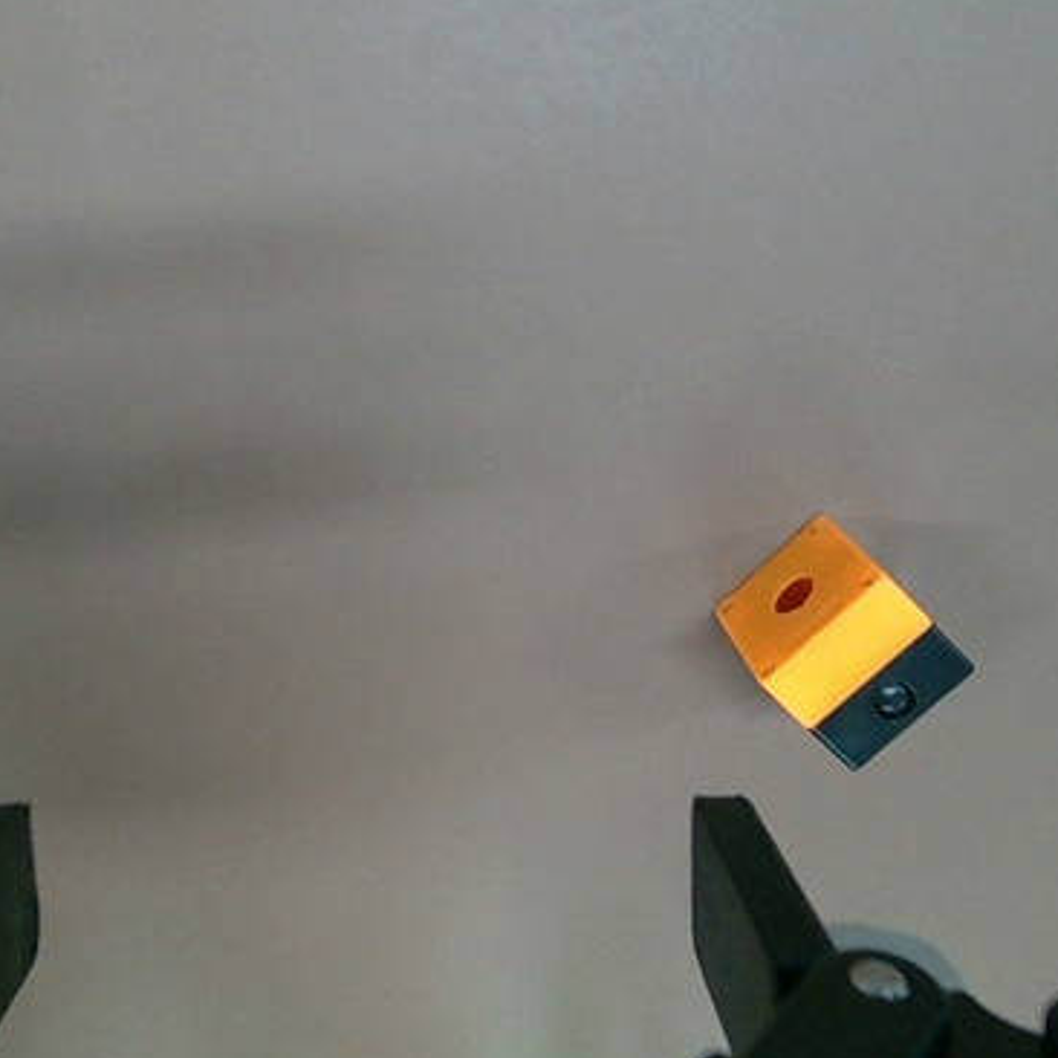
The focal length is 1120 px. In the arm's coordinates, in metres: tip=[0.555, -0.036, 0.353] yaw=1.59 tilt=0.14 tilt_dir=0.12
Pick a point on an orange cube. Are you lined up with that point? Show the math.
Orange cube: at (822, 611)
Where the gripper would land: (394, 343)
Offset right in the image ≈ 0.186 m
Offset up in the image ≈ -0.111 m
Image right, in the arm's axes = (cos(yaw), sin(yaw)) = (cos(1.59), sin(1.59)) = (-0.019, 1.000)
Image up, in the arm's axes = (-sin(yaw), cos(yaw)) = (-1.000, -0.019)
Move = offset right × image right + offset up × image up = 0.186 × (-0.019, 1.000) + (-0.111) × (-1.000, -0.019) = (0.107, 0.188) m
Target = tip + move = (0.555, -0.036) + (0.107, 0.188) = (0.662, 0.152) m
Distance to move = √(0.107² + 0.188²) = 0.216 m
Lined up (within 0.02 m)? 0.216 ≥ 0.02, so no
